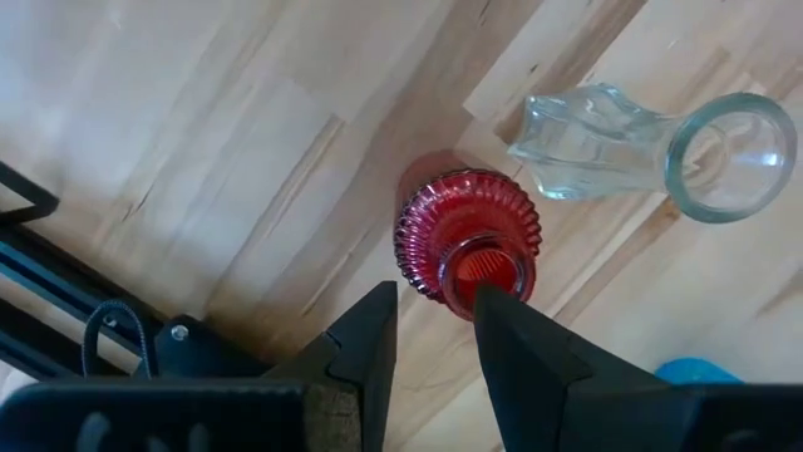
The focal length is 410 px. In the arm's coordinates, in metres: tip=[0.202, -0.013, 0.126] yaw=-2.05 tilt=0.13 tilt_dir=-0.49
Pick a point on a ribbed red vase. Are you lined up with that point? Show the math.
Ribbed red vase: at (468, 239)
Going straight down, the gripper lands at: (437, 280)
Offset right in the image: about 0.009 m
Offset up in the image: about 0.013 m
Image right, in the arm's axes = (cos(yaw), sin(yaw)) = (cos(-2.05), sin(-2.05)) = (-0.461, -0.887)
Image up, in the arm's axes = (-sin(yaw), cos(yaw)) = (0.887, -0.461)
Move = offset right * image right + offset up * image up = 0.009 * (-0.461, -0.887) + 0.013 * (0.887, -0.461) = (0.007, -0.014) m
Target = tip + move = (0.202, -0.013) + (0.007, -0.014) = (0.209, -0.027) m
Distance to move = sqrt(0.007^2 + (-0.014)^2) = 0.016 m
Lined up (within 0.02 m)? 0.016 < 0.02, so yes
